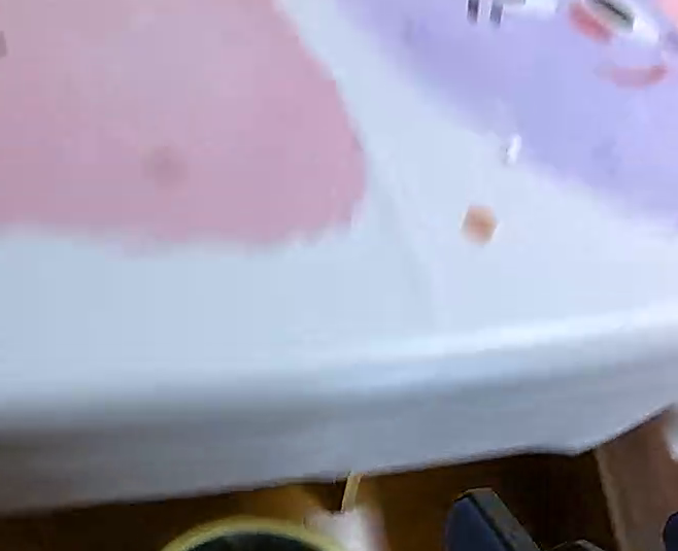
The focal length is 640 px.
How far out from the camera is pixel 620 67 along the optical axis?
36.7cm

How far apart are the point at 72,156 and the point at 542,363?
193mm

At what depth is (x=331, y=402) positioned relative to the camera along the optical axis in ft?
0.688

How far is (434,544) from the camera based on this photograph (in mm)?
873

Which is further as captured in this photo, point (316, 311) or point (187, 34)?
point (187, 34)

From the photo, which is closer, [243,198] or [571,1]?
[243,198]

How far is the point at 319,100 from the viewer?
0.265 meters

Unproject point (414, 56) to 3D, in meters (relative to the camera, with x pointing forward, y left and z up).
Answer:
(0.302, -0.041, 0.108)

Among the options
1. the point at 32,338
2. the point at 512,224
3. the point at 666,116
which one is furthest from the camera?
the point at 666,116

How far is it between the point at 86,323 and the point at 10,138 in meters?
0.088

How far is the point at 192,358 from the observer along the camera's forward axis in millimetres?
188

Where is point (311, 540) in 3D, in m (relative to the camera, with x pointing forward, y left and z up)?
(0.584, 0.019, -0.257)

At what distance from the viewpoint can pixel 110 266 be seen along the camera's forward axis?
0.646ft

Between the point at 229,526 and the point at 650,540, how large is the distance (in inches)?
17.45

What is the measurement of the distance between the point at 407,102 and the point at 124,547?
0.702 metres

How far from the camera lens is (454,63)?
0.308m

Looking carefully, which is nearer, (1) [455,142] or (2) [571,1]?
(1) [455,142]

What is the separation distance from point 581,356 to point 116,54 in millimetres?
231

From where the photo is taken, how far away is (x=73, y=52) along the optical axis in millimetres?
248

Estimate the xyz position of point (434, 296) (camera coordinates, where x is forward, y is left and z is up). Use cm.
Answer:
(22.5, -3.4, -0.7)

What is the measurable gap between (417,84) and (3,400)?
223mm

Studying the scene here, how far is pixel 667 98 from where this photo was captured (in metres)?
0.367

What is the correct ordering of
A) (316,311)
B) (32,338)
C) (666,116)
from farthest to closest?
(666,116), (316,311), (32,338)
